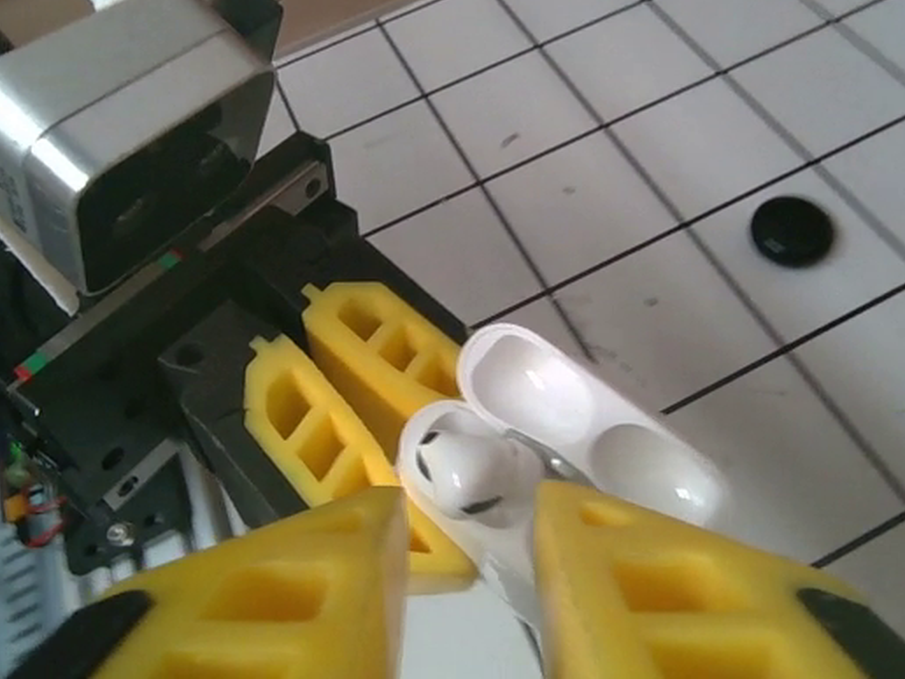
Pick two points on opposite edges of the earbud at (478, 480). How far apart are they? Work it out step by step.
Physical span ≈ 1.4 cm
Edge pixels: (476, 516), (482, 436)
Apparent span = sqrt((482 - 476)^2 + (516 - 436)^2) = 80 px
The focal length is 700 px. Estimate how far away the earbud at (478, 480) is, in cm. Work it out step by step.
Distance = focal length * physical span / apparent span = 700 * 1.4 / 80 = 12.2 cm
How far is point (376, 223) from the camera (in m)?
0.484
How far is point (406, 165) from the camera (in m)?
0.508
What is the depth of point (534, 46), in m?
0.554
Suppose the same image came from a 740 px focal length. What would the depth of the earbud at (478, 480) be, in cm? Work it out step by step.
Distance = focal length * physical span / apparent span = 740 * 1.4 / 80 = 12.9 cm
